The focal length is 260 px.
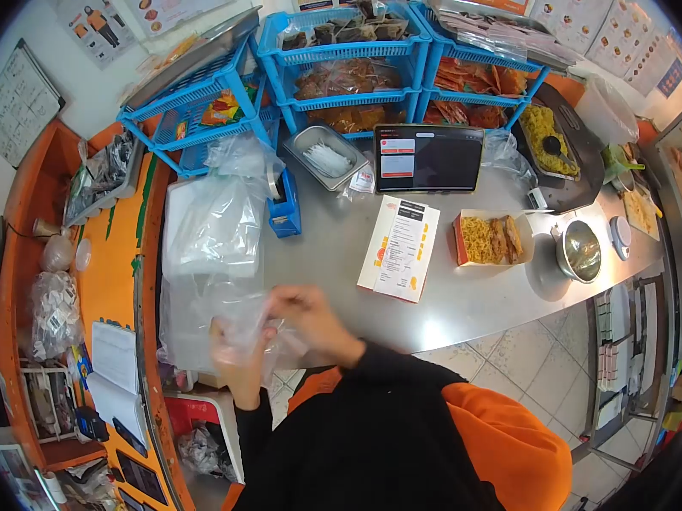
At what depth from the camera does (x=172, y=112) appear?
20.09 inches

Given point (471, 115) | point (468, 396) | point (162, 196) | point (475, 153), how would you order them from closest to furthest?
point (468, 396) < point (475, 153) < point (471, 115) < point (162, 196)

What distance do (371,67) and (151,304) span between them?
0.888 metres

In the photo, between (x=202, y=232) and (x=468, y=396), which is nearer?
(x=468, y=396)

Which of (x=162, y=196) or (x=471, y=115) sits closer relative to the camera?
(x=471, y=115)

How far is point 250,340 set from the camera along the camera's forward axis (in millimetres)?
287

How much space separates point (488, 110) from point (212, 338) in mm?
832

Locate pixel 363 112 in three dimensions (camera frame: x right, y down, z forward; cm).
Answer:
(6.1, -37.9, 62.2)

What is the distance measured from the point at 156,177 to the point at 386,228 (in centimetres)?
75.9

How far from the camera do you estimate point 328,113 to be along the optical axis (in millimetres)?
619

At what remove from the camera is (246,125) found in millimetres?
477

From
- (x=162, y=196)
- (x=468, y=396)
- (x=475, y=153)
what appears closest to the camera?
(x=468, y=396)

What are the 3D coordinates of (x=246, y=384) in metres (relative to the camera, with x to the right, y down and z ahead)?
(-0.119, 0.164, 0.289)

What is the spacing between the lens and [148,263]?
64.0 centimetres

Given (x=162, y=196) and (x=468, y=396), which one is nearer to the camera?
(x=468, y=396)

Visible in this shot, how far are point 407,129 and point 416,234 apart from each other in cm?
23.1

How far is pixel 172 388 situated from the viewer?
0.898m

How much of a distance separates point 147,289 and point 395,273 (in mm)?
699

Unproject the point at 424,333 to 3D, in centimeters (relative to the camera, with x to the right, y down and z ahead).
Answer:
(19.0, 17.7, 55.9)

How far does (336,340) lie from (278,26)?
611 millimetres

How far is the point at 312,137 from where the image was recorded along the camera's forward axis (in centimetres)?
59.7

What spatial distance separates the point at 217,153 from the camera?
22.42 inches

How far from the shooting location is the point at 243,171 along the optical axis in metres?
0.543
